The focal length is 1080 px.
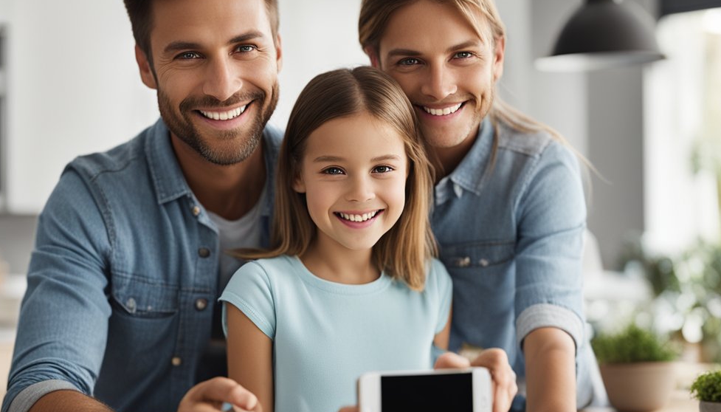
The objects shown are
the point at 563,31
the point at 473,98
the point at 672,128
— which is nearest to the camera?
the point at 473,98

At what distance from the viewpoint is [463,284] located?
1.79 meters

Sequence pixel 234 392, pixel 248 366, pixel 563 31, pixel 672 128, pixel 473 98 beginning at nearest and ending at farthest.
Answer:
pixel 234 392
pixel 248 366
pixel 473 98
pixel 563 31
pixel 672 128

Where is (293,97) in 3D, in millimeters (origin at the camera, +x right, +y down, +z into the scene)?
(-297, -478, 4746)

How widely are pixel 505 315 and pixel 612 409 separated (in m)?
0.31

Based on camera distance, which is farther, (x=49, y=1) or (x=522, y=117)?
(x=49, y=1)

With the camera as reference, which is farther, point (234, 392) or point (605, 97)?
point (605, 97)

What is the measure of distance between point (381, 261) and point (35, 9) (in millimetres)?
2909

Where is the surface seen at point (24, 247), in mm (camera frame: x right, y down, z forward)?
(-1394, 173, 4410)

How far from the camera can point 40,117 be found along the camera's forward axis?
4.11m

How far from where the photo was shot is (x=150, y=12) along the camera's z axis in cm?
169

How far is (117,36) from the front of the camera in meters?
4.28

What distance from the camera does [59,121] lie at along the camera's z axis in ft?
13.6

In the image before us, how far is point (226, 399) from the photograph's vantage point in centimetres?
113

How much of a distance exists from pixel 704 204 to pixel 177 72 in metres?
4.25

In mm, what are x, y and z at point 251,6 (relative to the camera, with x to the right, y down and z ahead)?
(-170, -311, 1671)

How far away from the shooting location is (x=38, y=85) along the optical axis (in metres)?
4.10

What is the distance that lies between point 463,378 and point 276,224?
0.52 metres

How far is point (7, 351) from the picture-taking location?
3621 mm

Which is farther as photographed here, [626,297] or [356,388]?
[626,297]

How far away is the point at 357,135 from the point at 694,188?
4.28 m

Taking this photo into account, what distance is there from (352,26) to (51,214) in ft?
11.2

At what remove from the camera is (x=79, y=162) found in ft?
5.65
